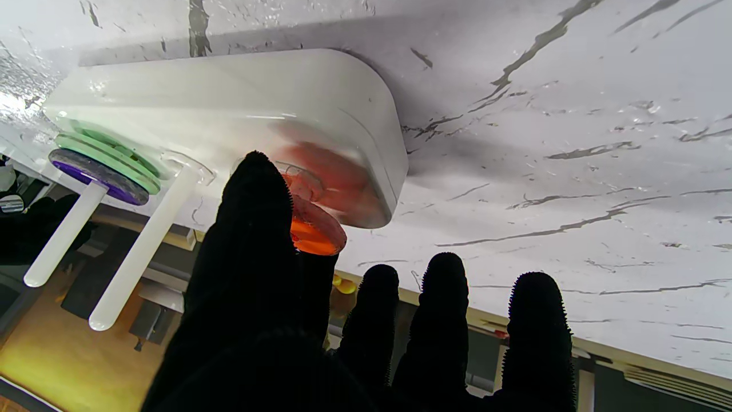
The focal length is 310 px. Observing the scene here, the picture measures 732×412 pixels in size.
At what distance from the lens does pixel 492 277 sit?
261mm

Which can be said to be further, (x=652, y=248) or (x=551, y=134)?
(x=652, y=248)

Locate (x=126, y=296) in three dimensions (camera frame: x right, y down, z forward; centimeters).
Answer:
(-10.7, 3.8, 14.6)

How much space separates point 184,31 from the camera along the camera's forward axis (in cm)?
13.1

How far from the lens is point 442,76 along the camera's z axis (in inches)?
4.21

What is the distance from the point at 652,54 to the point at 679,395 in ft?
2.317

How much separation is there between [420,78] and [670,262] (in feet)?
0.524

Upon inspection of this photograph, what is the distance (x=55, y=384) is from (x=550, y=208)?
1136mm

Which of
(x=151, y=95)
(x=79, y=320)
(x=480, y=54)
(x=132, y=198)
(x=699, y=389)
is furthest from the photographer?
(x=79, y=320)

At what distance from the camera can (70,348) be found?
2.634ft

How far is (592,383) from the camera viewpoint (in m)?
0.525

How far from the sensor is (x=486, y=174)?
0.144 meters

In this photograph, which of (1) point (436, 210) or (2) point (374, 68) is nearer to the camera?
(2) point (374, 68)

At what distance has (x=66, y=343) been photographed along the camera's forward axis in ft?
2.667

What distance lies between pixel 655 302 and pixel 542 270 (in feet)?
0.225

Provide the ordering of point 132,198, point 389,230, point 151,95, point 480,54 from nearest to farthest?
point 480,54 < point 151,95 < point 132,198 < point 389,230

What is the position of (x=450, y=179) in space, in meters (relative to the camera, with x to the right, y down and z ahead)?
(0.049, -0.018, 0.159)

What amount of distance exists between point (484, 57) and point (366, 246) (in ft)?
0.750

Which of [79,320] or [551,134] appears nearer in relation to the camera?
[551,134]

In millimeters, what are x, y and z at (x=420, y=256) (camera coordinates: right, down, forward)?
(58, 36, 278)

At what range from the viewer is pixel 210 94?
0.117m

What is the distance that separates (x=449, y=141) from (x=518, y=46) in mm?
49

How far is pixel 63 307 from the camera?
33.95 inches
